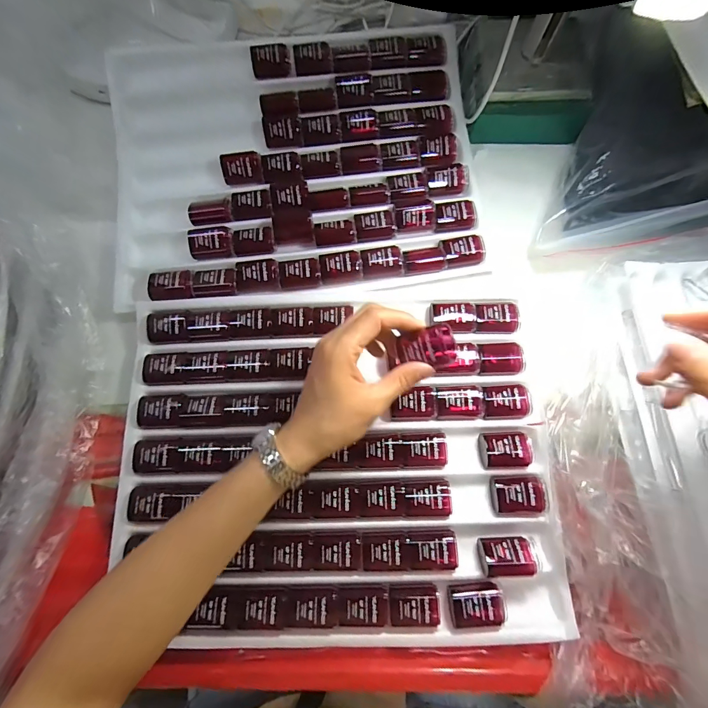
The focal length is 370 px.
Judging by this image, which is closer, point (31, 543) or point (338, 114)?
point (31, 543)

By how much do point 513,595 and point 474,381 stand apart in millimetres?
190

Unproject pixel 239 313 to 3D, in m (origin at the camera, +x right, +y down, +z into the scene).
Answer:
(-0.114, -0.040, 0.370)

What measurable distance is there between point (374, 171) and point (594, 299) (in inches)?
10.39

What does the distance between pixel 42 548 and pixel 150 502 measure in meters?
0.096

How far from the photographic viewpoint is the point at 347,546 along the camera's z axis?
31.7 centimetres

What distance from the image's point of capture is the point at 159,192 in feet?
1.371

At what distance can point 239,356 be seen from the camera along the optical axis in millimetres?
357

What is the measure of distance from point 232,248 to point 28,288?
17.1cm

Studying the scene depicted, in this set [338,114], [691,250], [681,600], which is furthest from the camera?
[338,114]

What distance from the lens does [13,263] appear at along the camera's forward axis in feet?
0.925

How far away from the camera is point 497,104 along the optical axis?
400 millimetres

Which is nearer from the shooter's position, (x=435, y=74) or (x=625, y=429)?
(x=625, y=429)

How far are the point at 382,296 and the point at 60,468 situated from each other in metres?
0.323

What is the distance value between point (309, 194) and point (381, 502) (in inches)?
12.59

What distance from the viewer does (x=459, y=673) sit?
0.312 m

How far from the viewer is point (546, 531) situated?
1.079 feet

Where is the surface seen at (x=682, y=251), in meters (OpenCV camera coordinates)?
(0.305, -0.095, 0.344)

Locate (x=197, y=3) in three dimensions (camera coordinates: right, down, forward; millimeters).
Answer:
(-195, -437, 463)

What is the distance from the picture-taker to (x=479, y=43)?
412 millimetres

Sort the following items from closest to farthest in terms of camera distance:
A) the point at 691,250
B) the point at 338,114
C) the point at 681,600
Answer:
1. the point at 681,600
2. the point at 691,250
3. the point at 338,114

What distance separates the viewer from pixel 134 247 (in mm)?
397

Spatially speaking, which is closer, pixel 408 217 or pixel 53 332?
pixel 53 332
